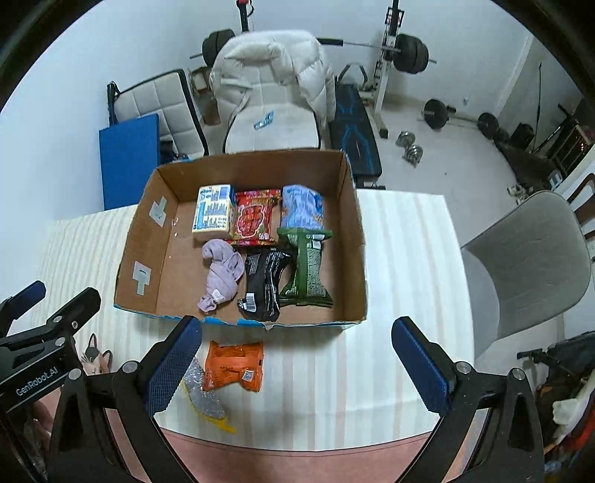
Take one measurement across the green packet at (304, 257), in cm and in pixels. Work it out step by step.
True size ≈ 10.8 cm
Opposite edges: (304, 228), (305, 305)
Size in the image = √((305 − 304)² + (305 − 228)²) = 77 px
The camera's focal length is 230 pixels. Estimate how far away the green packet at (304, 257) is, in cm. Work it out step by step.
Distance = focal length × true size / size in the image = 230 × 10.8 / 77 = 32.3 cm
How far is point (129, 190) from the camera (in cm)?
71.1
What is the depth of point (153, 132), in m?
0.682
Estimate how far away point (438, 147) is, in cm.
142.6
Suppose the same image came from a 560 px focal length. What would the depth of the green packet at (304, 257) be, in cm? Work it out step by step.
Distance = focal length × true size / size in the image = 560 × 10.8 / 77 = 78.5 cm
